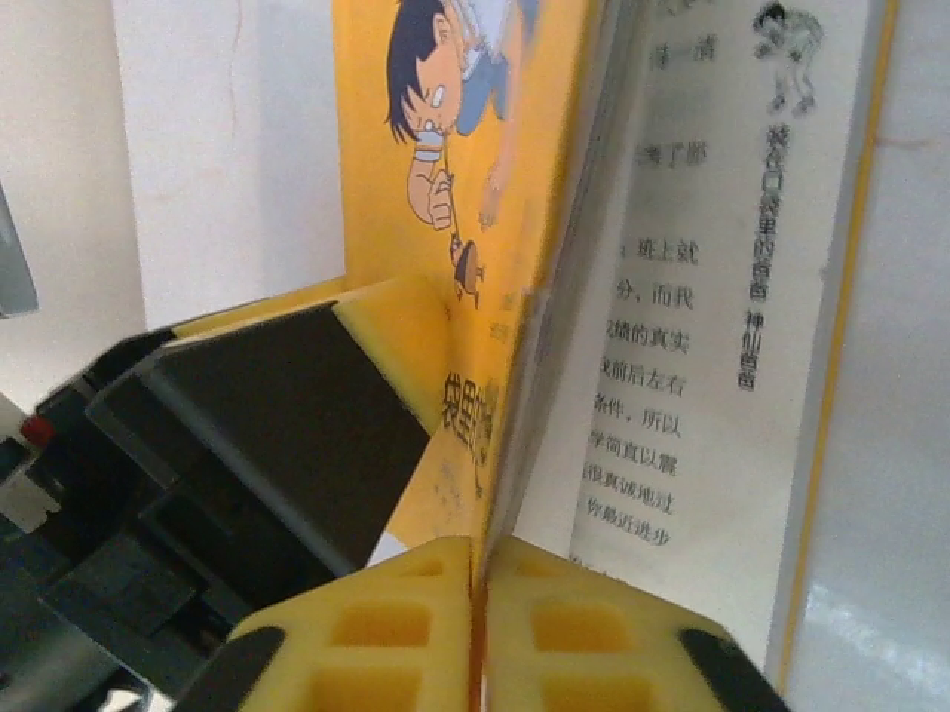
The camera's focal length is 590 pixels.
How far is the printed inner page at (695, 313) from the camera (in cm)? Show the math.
True size: about 4.1 cm
Edge pixels: (613, 301), (816, 333)
Apparent size = sqrt((816 - 613)^2 + (333 - 301)^2) = 206 px
Distance from the camera = focal length * true size / apparent size = 590 * 4.1 / 206 = 11.7 cm
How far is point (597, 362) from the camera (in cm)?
13.8
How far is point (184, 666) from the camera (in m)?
0.112
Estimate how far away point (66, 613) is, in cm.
10.7
